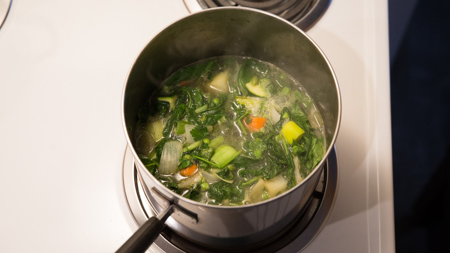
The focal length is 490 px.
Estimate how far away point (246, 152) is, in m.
0.505
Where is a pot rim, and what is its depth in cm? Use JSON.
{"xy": [254, 204], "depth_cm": 37.1}
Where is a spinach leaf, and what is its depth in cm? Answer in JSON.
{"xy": [189, 73], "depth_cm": 55.0}
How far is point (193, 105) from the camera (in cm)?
53.4
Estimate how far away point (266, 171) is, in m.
0.492
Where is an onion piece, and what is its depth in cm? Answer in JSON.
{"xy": [170, 156], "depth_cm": 49.2}
